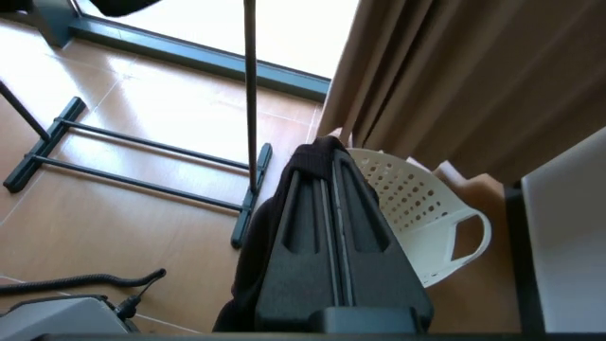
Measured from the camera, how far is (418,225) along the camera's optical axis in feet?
2.993

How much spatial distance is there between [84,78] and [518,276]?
5.857ft

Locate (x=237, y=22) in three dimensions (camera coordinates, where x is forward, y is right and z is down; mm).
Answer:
(1260, -260, -605)

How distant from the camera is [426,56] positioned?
2.564 ft

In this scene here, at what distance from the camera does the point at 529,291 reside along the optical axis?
3.192 ft

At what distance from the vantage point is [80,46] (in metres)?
1.316

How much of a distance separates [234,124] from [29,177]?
0.693 m

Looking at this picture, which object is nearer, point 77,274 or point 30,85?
point 77,274

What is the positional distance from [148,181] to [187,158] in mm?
153

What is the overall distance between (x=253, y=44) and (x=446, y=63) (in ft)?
1.720

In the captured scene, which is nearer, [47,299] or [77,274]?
[47,299]

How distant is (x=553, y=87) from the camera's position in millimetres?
820

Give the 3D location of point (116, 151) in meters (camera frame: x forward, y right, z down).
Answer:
(1.088, -0.653, -0.066)

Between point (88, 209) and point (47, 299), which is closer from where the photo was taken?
point (47, 299)

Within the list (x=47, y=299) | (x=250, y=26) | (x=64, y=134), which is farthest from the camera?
(x=64, y=134)

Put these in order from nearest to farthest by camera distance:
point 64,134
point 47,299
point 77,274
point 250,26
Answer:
point 250,26 → point 47,299 → point 77,274 → point 64,134

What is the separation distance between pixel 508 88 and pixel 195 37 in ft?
3.987

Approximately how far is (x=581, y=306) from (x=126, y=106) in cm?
159.5

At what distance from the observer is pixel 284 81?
1.273 m

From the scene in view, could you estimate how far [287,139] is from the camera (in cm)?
120.7

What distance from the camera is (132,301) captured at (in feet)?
2.230

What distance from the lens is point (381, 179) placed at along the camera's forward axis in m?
0.921

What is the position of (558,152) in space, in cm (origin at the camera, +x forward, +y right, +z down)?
(97.7, 83.0, -5.3)
